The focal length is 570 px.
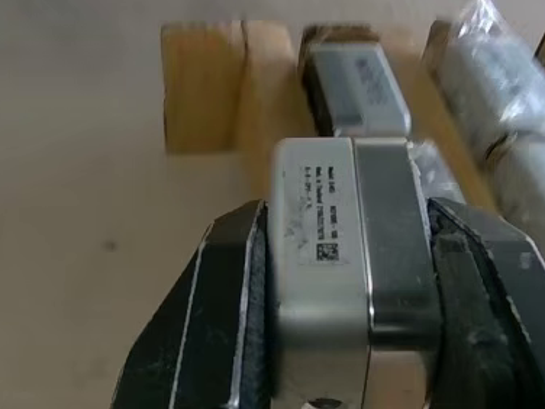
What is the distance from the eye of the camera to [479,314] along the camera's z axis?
65 mm

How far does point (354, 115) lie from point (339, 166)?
0.072 meters

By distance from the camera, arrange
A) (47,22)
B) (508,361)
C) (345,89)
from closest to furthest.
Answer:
(508,361), (345,89), (47,22)

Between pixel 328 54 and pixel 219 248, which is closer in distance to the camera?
pixel 219 248

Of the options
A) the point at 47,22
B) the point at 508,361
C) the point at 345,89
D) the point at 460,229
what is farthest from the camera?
the point at 47,22

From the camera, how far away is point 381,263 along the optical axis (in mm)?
75

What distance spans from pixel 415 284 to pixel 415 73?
130 mm

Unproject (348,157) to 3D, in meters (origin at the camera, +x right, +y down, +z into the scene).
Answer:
(0.012, -0.008, 0.090)

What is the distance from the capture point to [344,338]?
7.1cm

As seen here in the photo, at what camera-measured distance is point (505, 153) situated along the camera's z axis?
0.510 ft

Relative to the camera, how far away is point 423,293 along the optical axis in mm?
71

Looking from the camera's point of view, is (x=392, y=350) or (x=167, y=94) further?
(x=167, y=94)

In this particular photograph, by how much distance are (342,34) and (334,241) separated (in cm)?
11.5

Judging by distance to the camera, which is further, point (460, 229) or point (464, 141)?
point (464, 141)

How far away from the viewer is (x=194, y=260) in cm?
7.5

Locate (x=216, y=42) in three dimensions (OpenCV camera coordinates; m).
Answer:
(-0.017, -0.049, 0.172)

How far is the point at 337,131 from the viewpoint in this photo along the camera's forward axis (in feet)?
0.504

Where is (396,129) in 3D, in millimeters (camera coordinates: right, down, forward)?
(34, -20, 155)

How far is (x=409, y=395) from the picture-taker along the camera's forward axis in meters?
0.076

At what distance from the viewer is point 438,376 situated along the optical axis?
0.237ft
